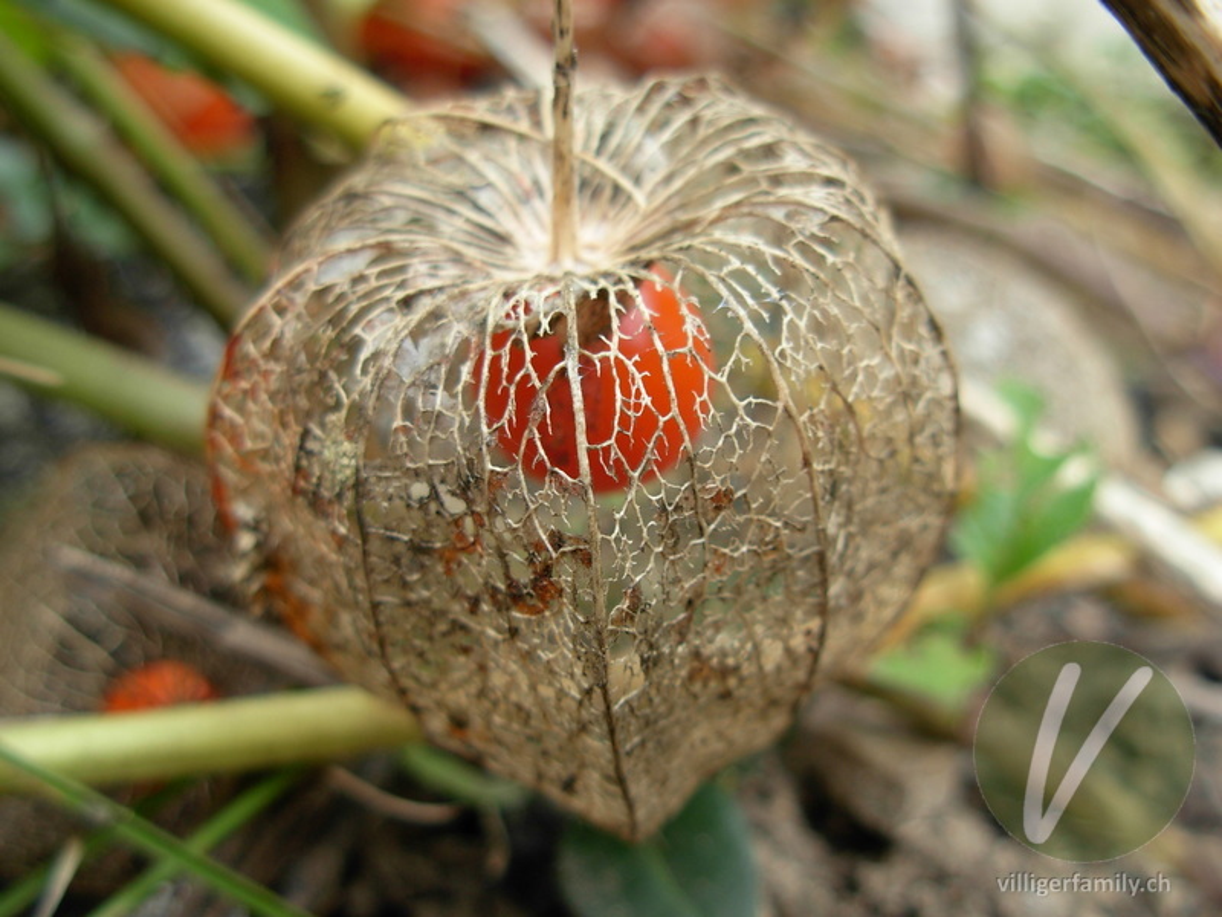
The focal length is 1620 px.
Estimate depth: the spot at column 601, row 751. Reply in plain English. Depth: 98 millimeters.
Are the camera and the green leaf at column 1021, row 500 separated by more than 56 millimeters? yep
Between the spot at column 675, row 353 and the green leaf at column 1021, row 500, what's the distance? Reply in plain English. Looks like 40 millimeters.
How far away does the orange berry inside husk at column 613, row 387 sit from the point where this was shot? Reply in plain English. It's roughly 97 millimeters from the lens.
